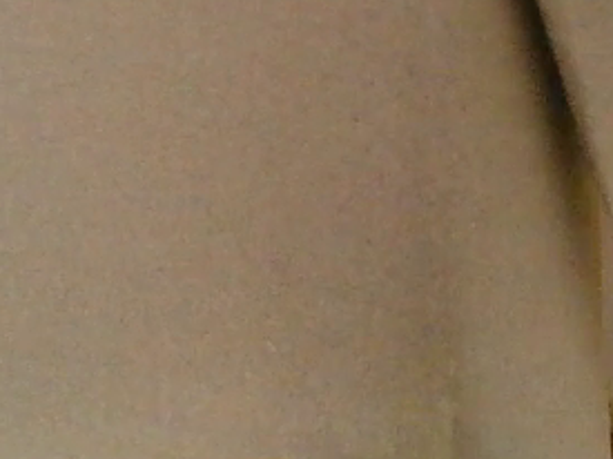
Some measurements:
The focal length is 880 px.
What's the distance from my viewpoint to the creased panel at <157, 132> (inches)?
About 5.2 inches
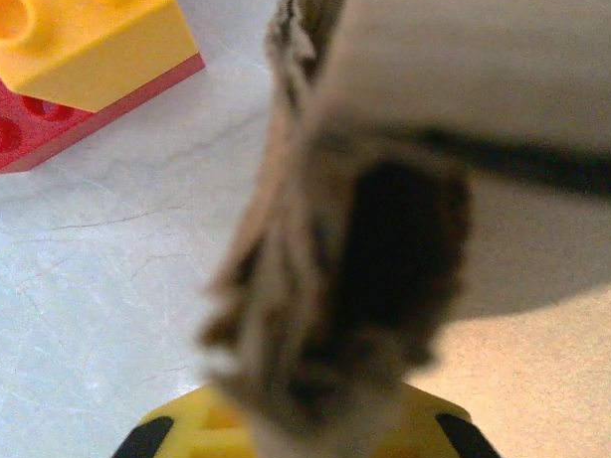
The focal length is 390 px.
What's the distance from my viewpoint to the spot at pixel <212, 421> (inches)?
About 2.6 inches
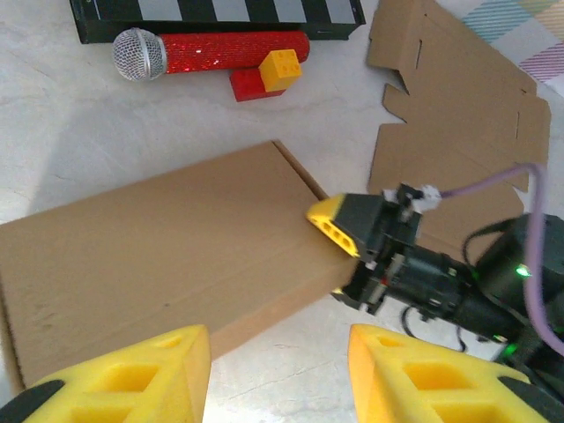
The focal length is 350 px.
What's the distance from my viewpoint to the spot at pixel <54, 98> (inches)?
About 13.3 inches
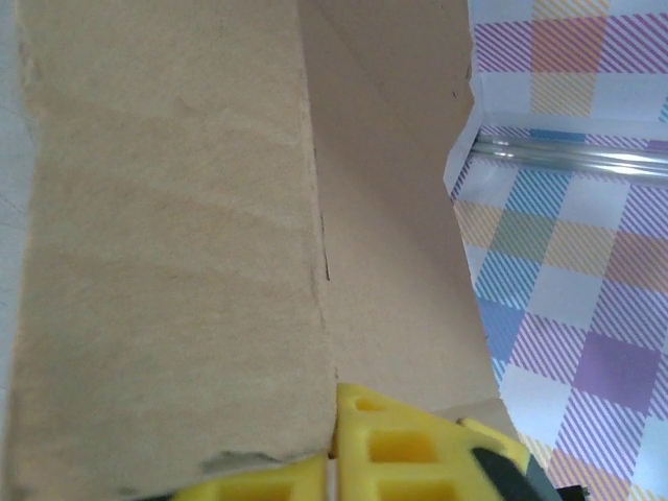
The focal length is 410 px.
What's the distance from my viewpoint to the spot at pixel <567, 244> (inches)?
About 26.3 inches
